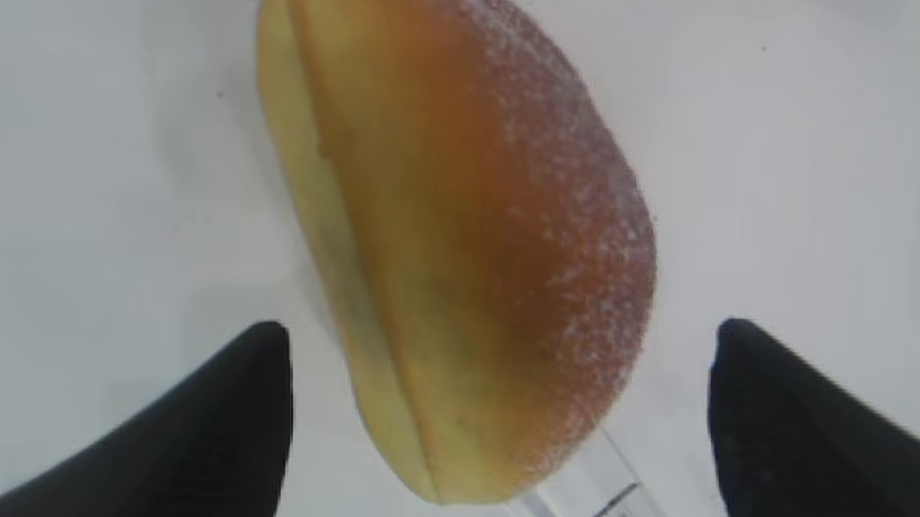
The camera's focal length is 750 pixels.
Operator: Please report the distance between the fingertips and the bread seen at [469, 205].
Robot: ~1 in.
